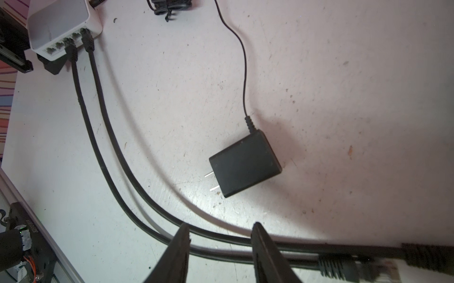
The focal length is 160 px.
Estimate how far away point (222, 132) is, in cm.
15.9
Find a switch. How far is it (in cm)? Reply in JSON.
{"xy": [58, 22], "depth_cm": 24.3}
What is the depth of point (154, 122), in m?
0.198
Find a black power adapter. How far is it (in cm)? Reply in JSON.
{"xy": [245, 166], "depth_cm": 12.5}
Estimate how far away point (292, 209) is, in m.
0.131
